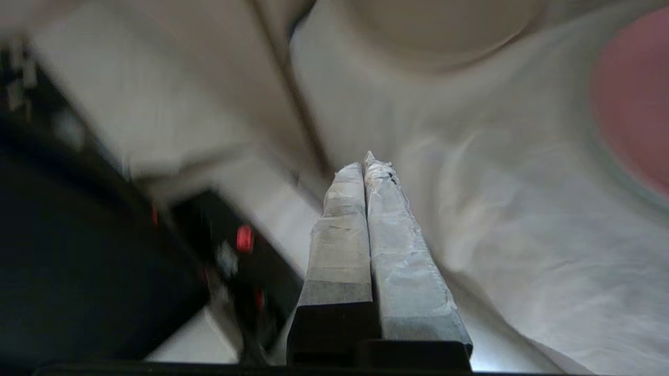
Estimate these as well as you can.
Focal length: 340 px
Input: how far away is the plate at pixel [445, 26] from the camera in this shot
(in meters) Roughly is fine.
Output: 0.33 meters from the camera.
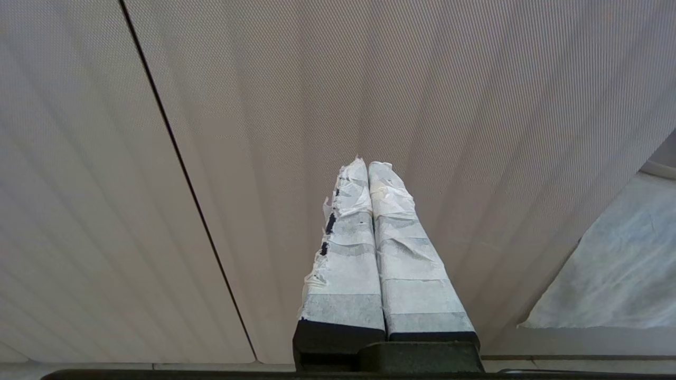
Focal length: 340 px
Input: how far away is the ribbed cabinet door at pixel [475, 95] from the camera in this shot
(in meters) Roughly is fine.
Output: 0.56 meters from the camera.
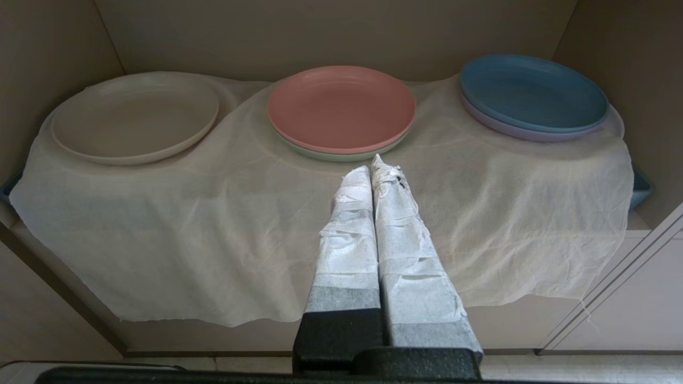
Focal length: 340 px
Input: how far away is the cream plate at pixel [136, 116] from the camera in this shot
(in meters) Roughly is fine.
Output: 0.47 meters from the camera.
